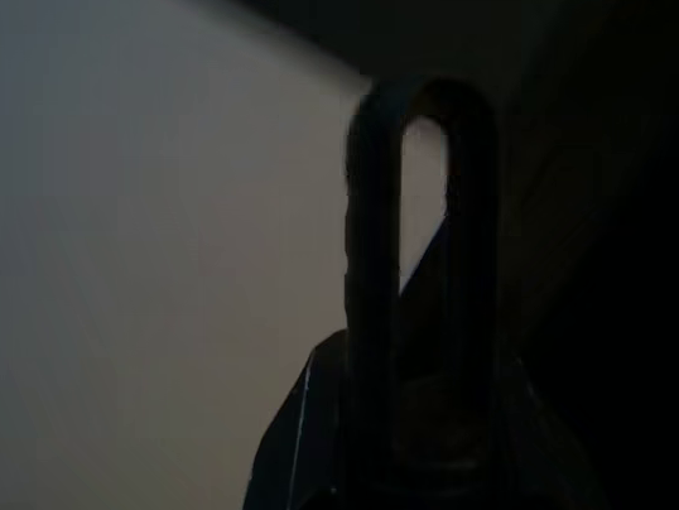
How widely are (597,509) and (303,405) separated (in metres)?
0.040

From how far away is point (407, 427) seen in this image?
7.2 centimetres

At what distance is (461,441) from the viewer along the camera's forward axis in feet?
0.230

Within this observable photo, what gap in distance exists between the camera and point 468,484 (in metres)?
0.068

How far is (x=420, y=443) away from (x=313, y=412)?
15mm

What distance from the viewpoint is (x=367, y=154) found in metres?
0.063

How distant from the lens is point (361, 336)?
6.7 centimetres

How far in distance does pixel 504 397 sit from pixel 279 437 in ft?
0.105

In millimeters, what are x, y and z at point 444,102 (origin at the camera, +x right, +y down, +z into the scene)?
(14, -20, 67)

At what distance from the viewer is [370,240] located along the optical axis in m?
0.064

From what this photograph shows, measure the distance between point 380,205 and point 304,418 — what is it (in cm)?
3.1

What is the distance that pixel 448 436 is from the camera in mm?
70

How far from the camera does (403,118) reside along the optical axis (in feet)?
0.206

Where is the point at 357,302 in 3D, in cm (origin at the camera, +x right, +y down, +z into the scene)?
(0.2, 0.6, 6.7)

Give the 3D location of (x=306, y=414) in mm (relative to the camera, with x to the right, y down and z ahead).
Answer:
(-5, 22, 71)

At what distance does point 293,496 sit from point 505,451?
28mm

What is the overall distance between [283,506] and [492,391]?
33 millimetres

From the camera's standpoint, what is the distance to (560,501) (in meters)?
0.061
